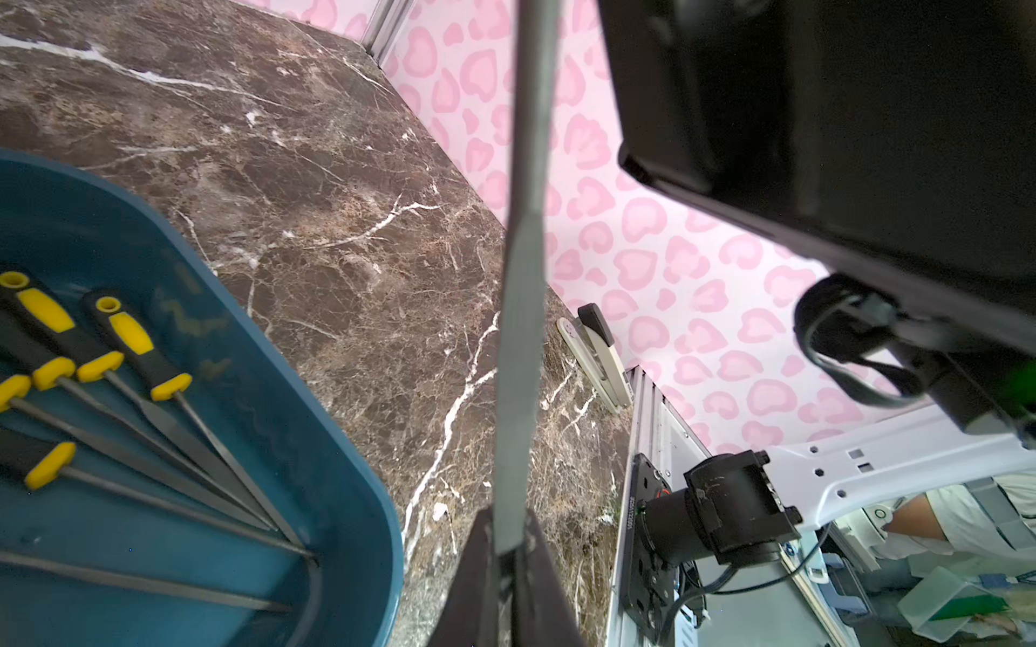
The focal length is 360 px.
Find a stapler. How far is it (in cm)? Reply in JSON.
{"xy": [588, 338], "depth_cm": 54.6}
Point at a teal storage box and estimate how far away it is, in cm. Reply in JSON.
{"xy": [84, 232], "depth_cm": 17.3}
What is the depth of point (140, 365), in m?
0.182
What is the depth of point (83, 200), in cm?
16.3
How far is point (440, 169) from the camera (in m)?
0.549
